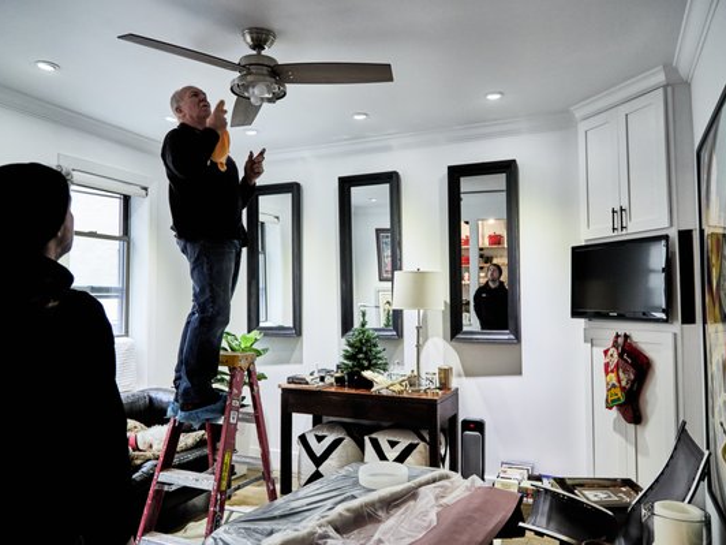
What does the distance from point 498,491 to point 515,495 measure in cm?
7

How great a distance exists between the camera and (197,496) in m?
3.28

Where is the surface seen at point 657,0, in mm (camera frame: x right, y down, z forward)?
(1298, -1198, 2130)

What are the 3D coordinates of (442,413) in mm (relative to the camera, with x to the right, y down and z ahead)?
(534, 936, 3273)

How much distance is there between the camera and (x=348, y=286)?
4176 millimetres

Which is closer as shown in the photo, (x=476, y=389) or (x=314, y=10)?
(x=314, y=10)

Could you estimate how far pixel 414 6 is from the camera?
2194 mm

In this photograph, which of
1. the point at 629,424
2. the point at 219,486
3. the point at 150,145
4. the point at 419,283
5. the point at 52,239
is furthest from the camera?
the point at 150,145

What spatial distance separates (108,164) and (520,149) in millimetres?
3162

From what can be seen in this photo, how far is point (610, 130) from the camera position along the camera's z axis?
3.14 m

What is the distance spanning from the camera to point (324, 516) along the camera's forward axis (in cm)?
163

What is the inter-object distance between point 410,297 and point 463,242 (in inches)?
26.6

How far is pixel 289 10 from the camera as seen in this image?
7.34ft

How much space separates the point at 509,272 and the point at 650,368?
1.14 metres

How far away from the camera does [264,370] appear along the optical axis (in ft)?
14.7

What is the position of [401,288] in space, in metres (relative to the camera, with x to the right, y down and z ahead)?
(0.28, 0.12, 3.52)

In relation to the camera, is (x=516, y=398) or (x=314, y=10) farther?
(x=516, y=398)

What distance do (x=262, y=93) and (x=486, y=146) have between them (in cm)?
206

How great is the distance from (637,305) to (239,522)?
8.06 feet

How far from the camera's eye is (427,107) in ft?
11.2

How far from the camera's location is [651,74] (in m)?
2.79

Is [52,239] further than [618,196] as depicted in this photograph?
No

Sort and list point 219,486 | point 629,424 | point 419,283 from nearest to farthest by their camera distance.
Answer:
1. point 219,486
2. point 629,424
3. point 419,283
